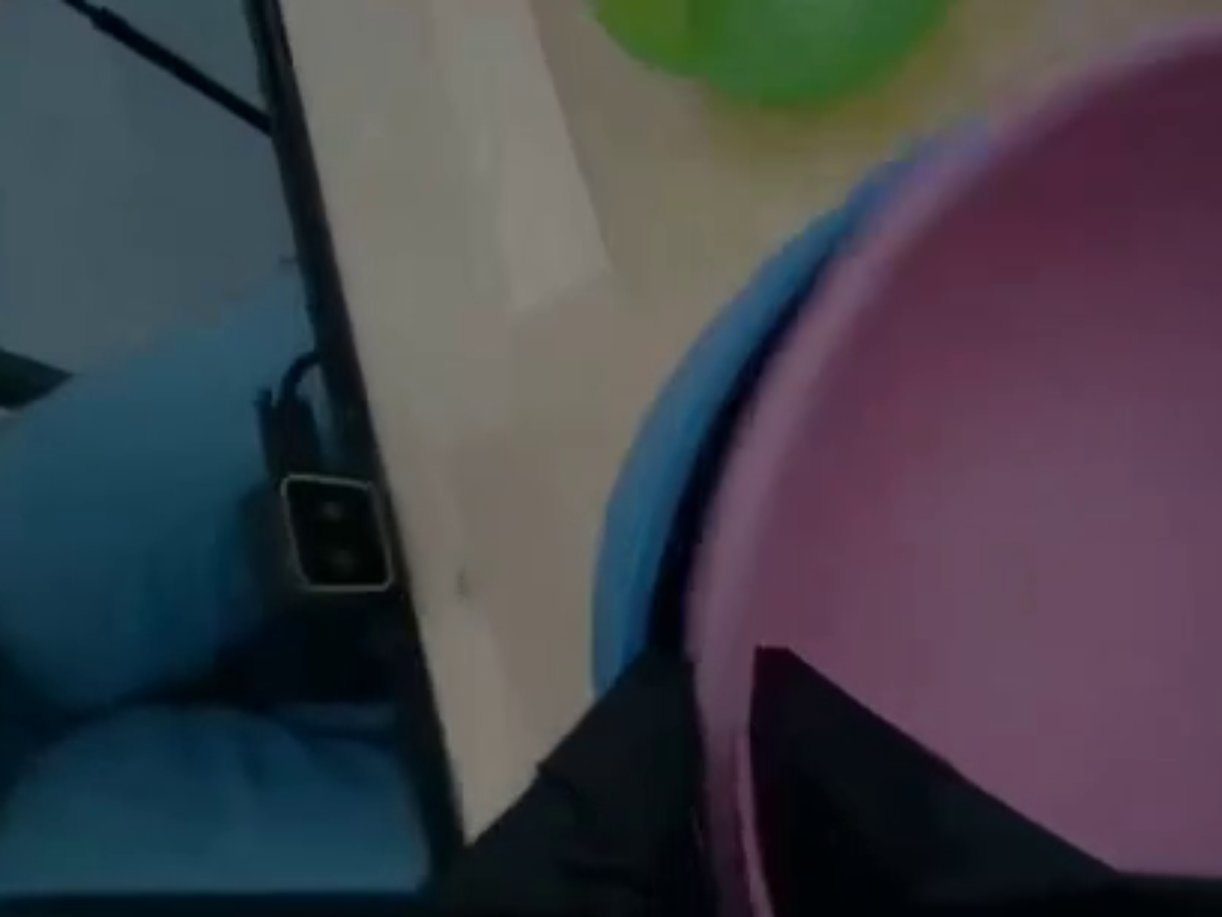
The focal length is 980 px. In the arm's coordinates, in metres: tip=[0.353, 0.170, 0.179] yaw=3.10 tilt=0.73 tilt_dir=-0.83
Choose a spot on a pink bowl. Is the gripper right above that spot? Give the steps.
Pink bowl: pixel (1139, 503)
Spot straight below the gripper: (1016, 654)
Offset right in the picture ≈ 0.040 m
Offset up in the picture ≈ 0.023 m
Picture right, in the arm's axes = (cos(yaw), sin(yaw)) = (cos(3.10), sin(3.10)) = (-0.999, 0.042)
Picture up, in the arm's axes = (-sin(yaw), cos(yaw)) = (-0.042, -0.999)
Move = offset right × picture right + offset up × picture up = 0.040 × (-0.999, 0.042) + 0.023 × (-0.042, -0.999) = (-0.041, -0.021) m
Target = tip + move = (0.353, 0.170) + (-0.041, -0.021) = (0.312, 0.149) m
Distance to move = √((-0.041)² + (-0.021)²) = 0.046 m
Lined up (within 0.02 m)? 0.046 ≥ 0.02, so no
